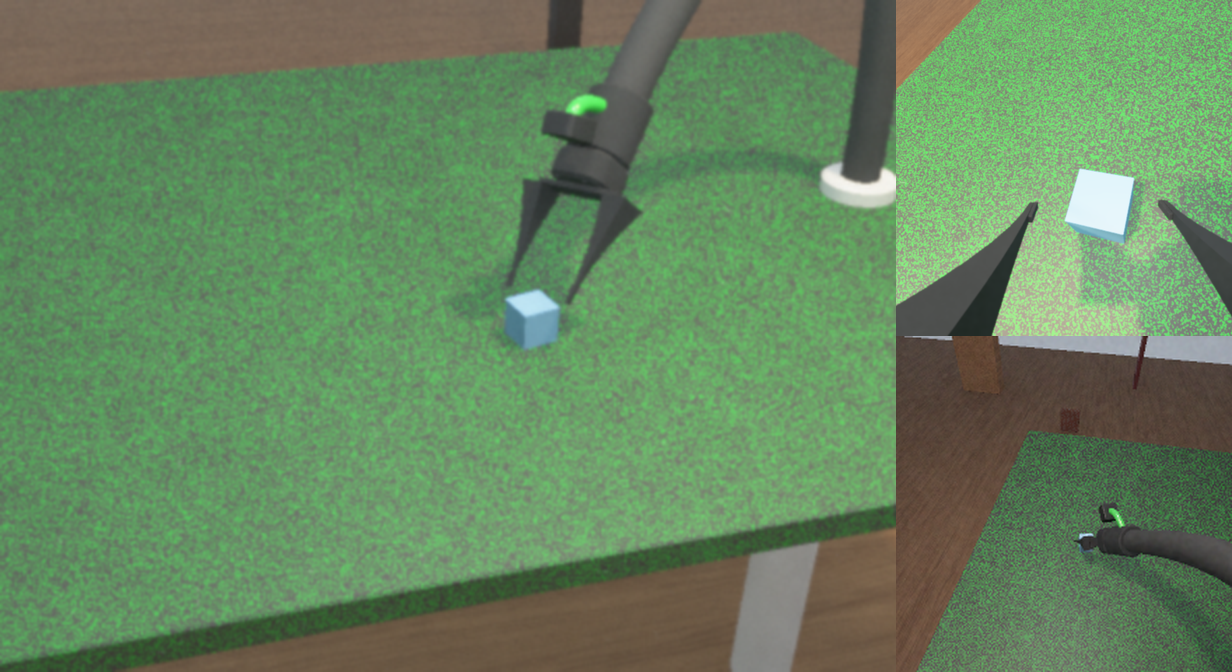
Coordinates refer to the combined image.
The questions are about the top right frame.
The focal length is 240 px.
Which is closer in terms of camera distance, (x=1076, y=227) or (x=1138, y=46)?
(x=1076, y=227)

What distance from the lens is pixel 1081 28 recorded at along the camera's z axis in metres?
0.290

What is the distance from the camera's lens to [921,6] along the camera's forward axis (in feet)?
7.309

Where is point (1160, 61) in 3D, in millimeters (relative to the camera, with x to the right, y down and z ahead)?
(100, -109, 238)

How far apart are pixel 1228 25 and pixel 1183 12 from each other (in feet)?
0.168

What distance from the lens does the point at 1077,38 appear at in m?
0.283

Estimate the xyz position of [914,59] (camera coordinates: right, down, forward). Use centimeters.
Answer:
(-111.7, -81.2, 186.9)

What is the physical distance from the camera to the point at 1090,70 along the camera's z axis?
256 mm

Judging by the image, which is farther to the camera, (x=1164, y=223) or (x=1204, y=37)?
(x=1204, y=37)

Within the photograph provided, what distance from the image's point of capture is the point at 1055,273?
0.575 ft

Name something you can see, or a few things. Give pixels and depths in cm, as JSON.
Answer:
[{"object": "cube", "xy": [1101, 205], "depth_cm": 15.1}]

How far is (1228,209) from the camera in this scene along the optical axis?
164mm

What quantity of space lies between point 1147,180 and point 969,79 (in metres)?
0.242

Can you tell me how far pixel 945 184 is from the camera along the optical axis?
0.773ft

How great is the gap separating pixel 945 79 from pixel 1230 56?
320 mm

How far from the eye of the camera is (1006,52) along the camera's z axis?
0.304 meters

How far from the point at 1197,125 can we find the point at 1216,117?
1.8 cm

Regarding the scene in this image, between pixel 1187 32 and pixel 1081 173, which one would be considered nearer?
pixel 1081 173
